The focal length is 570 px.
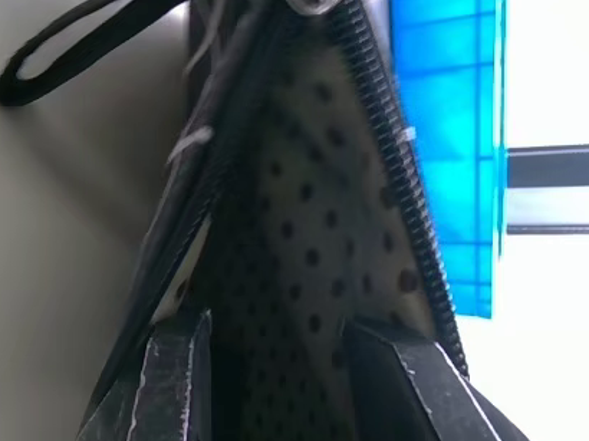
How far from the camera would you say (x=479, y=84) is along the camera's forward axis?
0.419 m

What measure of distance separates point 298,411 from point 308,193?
4.0 centimetres

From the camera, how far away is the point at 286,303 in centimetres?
9.8

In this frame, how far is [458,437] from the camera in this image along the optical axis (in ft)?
0.204

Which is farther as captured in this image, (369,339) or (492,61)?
(492,61)

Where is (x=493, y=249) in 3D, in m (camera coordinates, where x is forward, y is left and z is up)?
(0.443, -0.149, -0.022)

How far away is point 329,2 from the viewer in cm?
8.0

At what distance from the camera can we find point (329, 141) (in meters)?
0.090

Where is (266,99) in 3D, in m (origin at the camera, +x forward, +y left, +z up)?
(0.090, 0.005, 0.019)

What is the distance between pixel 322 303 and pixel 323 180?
2.0 centimetres

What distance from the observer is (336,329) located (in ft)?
0.310

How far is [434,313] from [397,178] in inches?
0.87

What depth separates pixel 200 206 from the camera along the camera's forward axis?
0.086 m

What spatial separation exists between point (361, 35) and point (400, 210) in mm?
26

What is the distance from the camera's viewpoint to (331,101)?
0.088 metres

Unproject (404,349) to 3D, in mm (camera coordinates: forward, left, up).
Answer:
(76, -14, -17)

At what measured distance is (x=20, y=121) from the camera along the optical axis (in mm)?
114

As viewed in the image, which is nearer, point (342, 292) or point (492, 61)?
point (342, 292)

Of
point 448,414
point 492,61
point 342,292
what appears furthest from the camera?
point 492,61

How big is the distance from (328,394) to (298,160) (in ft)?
0.131

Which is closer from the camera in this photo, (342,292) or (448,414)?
(448,414)

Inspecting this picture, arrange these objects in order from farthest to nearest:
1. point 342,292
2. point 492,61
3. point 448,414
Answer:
point 492,61
point 342,292
point 448,414
